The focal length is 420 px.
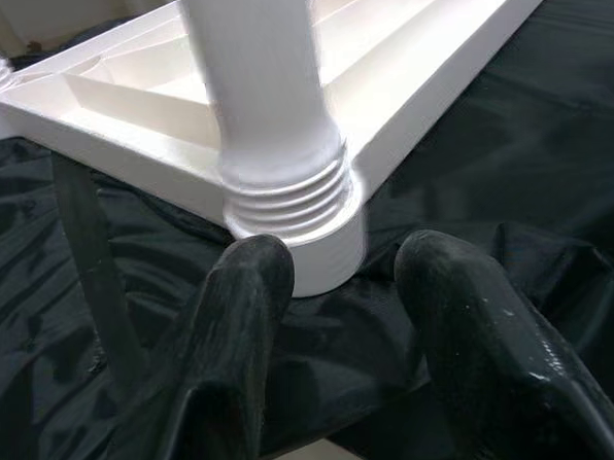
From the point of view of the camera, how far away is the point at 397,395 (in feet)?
0.358

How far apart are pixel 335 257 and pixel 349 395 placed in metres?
0.040

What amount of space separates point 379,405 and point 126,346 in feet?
0.276

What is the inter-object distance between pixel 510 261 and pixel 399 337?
0.047 m

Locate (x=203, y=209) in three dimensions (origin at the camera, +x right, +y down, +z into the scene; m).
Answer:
(-0.043, -0.008, 0.179)

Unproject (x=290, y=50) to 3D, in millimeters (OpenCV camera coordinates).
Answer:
(-4, -41, 97)

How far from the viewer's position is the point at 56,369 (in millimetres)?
137

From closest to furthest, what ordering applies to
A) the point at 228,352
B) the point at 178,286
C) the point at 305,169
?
the point at 228,352 < the point at 305,169 < the point at 178,286

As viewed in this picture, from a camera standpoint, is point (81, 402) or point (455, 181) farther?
point (455, 181)

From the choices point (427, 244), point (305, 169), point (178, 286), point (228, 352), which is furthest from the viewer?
point (178, 286)

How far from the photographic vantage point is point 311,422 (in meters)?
0.110

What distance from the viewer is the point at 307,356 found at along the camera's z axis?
124 mm

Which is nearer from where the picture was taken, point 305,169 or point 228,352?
point 228,352

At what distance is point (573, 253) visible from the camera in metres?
0.136

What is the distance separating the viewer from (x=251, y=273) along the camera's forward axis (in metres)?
0.075

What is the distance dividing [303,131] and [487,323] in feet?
0.229

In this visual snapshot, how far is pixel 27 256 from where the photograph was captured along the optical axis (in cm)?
18.8

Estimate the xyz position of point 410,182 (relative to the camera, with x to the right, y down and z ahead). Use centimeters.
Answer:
(4.3, -1.9, 17.6)

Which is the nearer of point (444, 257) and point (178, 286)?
point (444, 257)

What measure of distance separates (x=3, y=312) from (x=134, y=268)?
5.1cm

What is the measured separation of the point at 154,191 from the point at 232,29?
127 millimetres

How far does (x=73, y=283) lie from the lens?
0.168 metres

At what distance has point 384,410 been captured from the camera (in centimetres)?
11.1
